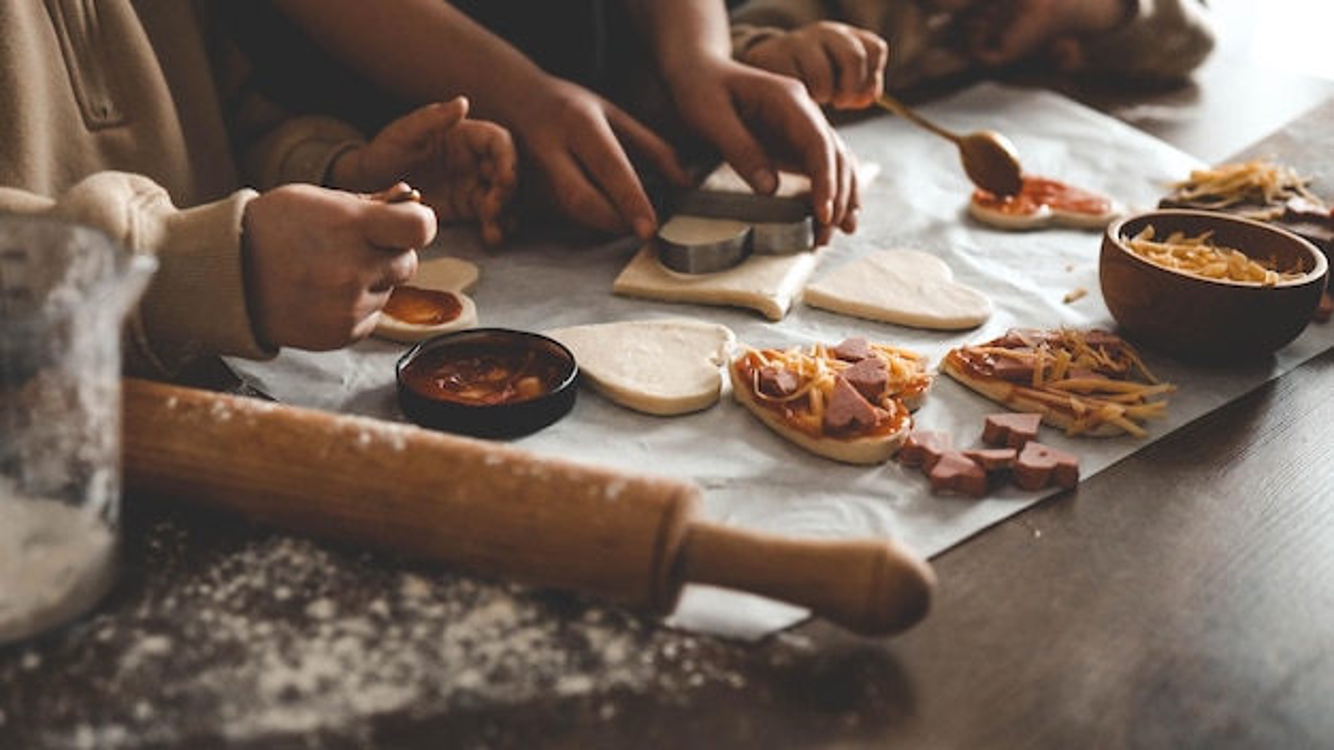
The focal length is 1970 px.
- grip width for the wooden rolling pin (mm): 52
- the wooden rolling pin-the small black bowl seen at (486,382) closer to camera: wooden rolling pin
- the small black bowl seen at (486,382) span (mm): 84
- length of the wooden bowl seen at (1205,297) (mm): 111
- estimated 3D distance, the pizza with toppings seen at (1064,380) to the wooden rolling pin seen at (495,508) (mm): 323
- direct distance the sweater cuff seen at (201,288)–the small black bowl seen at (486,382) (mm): 154
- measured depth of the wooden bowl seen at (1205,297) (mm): 972
